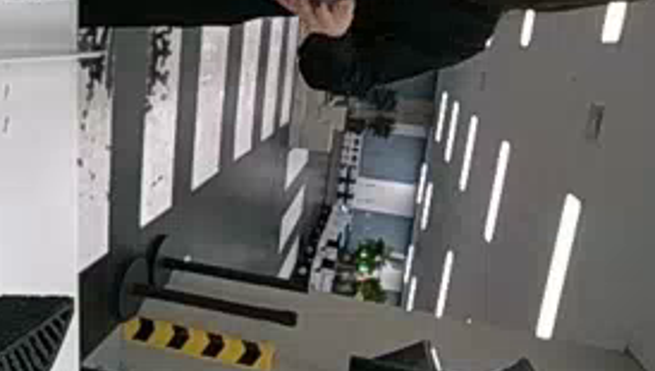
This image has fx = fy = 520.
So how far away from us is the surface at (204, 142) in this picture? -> I'd say 3.46 m.
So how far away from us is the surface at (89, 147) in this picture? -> I'd say 2.05 m.
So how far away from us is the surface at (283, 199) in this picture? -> I'd say 7.08 m.
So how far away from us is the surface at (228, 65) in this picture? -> I'd say 3.71 m.
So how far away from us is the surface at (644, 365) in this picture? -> I'd say 2.99 m.
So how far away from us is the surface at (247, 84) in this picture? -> I'd say 4.34 m.
